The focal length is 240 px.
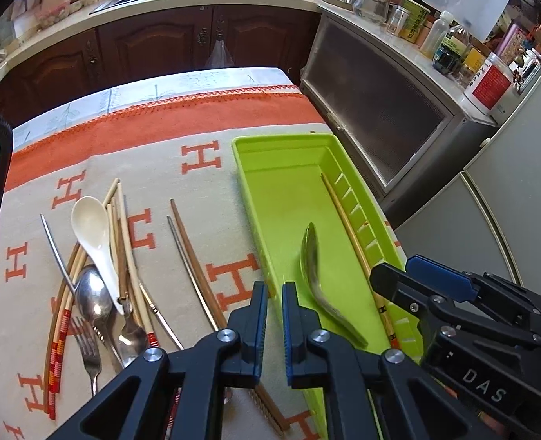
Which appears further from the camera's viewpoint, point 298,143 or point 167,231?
point 298,143

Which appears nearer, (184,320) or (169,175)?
(184,320)

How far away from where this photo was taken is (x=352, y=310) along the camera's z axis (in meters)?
0.208

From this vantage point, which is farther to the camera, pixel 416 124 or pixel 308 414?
pixel 416 124

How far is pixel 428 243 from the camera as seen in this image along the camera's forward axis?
523mm

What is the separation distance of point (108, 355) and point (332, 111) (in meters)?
0.837

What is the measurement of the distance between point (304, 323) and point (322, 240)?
158 millimetres

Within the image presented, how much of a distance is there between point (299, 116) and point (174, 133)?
0.183 meters

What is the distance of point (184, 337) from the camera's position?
0.175m

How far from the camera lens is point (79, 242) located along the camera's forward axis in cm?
17.5

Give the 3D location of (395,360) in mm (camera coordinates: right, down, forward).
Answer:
(40, 46, 61)

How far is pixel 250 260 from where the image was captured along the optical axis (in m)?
0.219

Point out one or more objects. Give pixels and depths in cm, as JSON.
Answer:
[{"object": "orange-and-beige blanket", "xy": [213, 149], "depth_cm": 27.6}, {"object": "fork", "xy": [89, 353], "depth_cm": 14.3}, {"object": "white ceramic soup spoon", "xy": [93, 235], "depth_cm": 18.8}]

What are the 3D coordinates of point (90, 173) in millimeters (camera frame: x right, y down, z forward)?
(-219, -56, 229)

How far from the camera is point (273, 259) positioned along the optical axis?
22.2 centimetres

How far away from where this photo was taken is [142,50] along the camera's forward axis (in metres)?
0.543

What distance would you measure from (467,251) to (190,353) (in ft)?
1.906

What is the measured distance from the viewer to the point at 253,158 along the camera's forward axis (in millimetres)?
251
